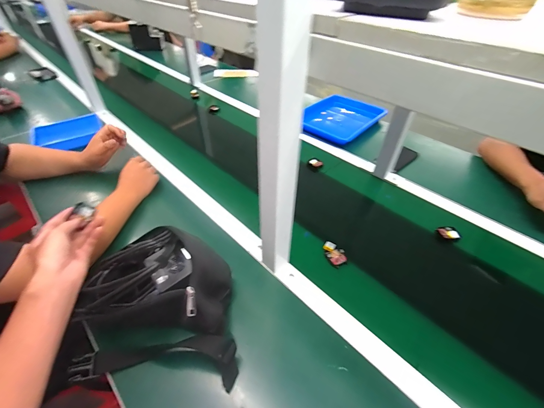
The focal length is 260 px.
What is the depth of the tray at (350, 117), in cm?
98.5
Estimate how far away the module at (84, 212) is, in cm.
45.8
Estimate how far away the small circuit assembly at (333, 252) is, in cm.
55.0
